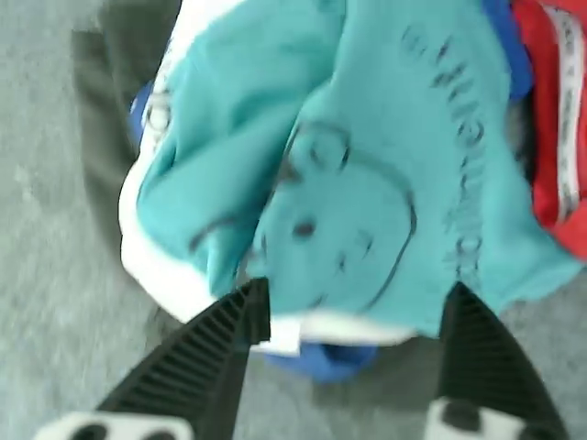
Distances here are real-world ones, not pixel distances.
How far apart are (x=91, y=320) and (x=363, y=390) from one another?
0.176m

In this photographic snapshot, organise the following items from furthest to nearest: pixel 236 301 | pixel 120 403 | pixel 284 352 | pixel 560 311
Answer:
1. pixel 560 311
2. pixel 284 352
3. pixel 236 301
4. pixel 120 403

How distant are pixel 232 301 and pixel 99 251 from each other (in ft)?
0.580

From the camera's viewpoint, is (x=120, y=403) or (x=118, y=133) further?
(x=118, y=133)

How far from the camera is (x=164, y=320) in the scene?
0.853 ft

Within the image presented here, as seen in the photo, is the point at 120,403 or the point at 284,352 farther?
the point at 284,352

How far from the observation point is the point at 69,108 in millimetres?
257

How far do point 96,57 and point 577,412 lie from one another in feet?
1.190

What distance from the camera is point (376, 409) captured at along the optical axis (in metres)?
0.254

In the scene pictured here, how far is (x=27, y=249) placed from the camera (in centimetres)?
26.3

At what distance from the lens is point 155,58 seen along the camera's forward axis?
0.252 m

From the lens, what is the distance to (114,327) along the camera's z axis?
26.2 cm

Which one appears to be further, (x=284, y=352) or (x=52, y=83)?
(x=52, y=83)

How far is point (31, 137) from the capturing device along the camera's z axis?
259 mm

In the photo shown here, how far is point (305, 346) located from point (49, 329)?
0.555 ft

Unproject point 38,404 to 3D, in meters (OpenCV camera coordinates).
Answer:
(-0.164, 0.119, 0.268)

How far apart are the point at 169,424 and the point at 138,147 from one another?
0.208m

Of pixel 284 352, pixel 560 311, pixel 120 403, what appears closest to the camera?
pixel 120 403

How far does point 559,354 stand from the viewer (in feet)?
0.810

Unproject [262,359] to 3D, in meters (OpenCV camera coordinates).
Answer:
(-0.018, 0.086, 0.257)

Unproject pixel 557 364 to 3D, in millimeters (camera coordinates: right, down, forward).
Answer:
(158, 86, 247)

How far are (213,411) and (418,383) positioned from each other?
0.665 feet

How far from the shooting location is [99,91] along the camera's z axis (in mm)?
255
